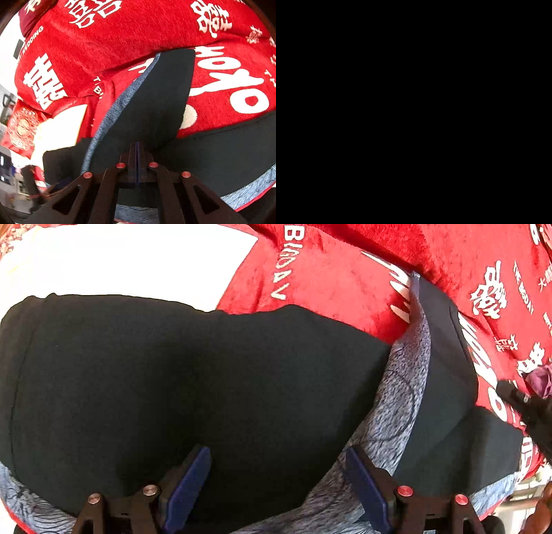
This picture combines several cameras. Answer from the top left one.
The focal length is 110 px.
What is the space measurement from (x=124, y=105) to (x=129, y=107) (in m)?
0.013

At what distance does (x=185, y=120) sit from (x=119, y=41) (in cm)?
32.4

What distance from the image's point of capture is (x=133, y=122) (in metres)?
0.199

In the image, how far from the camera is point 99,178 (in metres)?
0.070

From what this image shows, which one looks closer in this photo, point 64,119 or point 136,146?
point 136,146

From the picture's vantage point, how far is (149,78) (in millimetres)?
254

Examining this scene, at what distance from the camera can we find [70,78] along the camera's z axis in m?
0.423

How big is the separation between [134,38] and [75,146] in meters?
0.391

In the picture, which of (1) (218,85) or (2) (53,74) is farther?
(2) (53,74)

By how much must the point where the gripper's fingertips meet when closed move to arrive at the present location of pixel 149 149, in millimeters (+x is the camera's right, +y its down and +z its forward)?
(21, 15, 35)

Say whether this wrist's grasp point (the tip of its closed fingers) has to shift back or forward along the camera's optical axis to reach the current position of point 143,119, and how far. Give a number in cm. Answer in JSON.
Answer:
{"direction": "forward", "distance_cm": 6.6}

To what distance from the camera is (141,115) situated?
0.659ft

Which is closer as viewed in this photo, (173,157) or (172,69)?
(173,157)

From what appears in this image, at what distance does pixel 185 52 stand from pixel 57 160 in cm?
55.9

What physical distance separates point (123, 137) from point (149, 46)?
30.4cm

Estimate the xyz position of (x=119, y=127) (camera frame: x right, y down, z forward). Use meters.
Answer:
(-0.031, 0.019, 0.203)

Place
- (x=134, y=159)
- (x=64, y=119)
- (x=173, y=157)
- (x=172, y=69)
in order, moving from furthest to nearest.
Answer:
(x=64, y=119), (x=172, y=69), (x=173, y=157), (x=134, y=159)

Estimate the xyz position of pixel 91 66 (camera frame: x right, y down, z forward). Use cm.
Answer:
(-19.2, -21.9, 38.8)

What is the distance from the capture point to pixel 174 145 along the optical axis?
150 mm

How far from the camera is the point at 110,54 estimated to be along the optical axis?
33.4 centimetres

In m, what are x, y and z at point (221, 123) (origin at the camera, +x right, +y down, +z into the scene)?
(0.142, 0.009, 0.133)

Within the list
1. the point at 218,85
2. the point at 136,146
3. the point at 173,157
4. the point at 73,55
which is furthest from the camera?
the point at 73,55

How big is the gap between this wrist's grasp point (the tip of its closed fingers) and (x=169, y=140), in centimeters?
6.2

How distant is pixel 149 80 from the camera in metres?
0.250

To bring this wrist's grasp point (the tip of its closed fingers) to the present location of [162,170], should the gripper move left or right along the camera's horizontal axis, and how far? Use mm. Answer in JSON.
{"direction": "right", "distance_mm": 20}

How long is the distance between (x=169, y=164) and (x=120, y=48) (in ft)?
1.209

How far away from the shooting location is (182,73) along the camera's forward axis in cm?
22.5
